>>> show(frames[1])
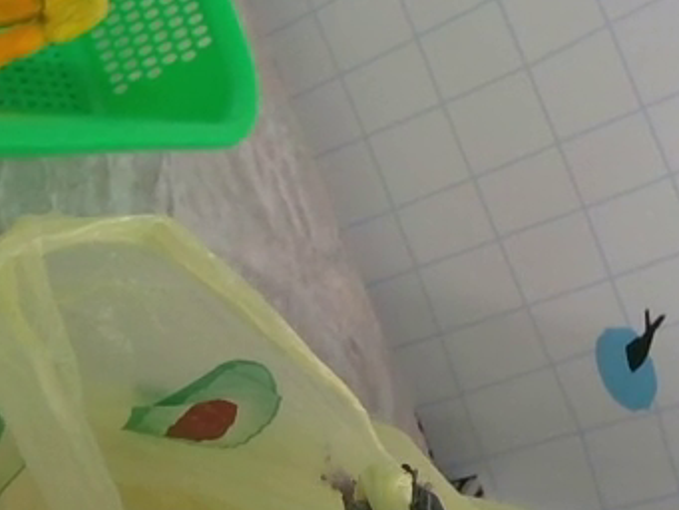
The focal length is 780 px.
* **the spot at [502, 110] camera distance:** 73.1 cm.
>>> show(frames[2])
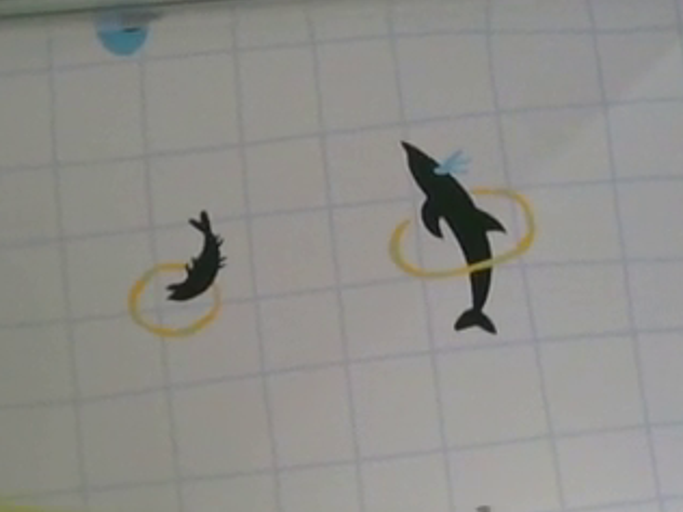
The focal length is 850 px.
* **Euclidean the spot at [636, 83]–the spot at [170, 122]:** 44.2 cm.
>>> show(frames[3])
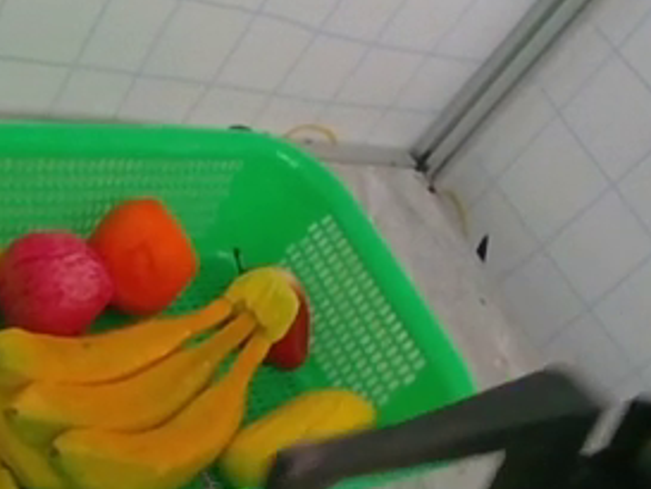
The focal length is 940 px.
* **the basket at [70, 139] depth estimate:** 55.3 cm.
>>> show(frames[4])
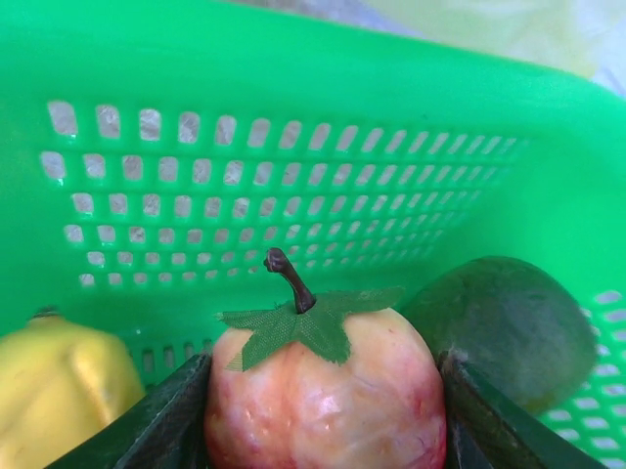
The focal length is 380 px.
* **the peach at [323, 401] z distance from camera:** 7.0 cm.
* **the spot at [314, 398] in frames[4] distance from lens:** 7.0 cm.
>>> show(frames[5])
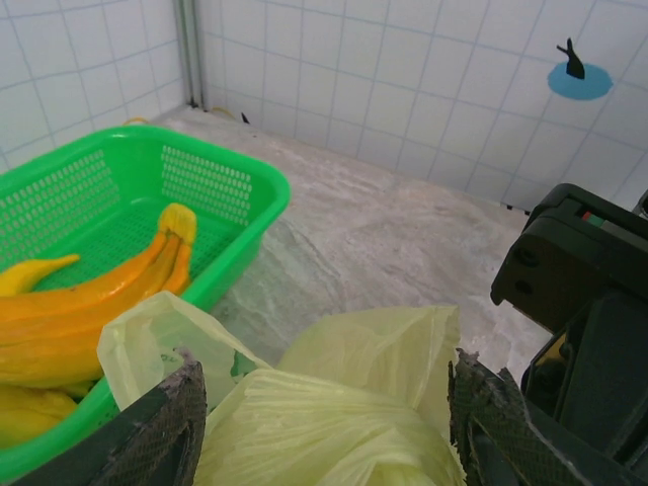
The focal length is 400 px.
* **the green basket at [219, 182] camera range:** 49.4 cm.
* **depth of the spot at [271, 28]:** 69.6 cm.
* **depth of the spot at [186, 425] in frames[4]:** 7.5 cm.
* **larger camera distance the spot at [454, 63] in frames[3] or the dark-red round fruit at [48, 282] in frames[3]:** The spot at [454, 63] in frames[3].
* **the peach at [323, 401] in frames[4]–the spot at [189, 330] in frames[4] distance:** 9.0 cm.
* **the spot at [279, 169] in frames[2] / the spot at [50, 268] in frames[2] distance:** 22.4 cm.
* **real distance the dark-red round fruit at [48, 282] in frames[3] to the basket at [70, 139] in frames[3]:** 9.3 cm.
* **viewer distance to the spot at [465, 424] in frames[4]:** 7.4 cm.
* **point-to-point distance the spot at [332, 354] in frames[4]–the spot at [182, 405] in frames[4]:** 3.0 cm.
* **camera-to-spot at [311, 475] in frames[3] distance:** 20.5 cm.
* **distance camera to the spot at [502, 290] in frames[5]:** 14.9 cm.
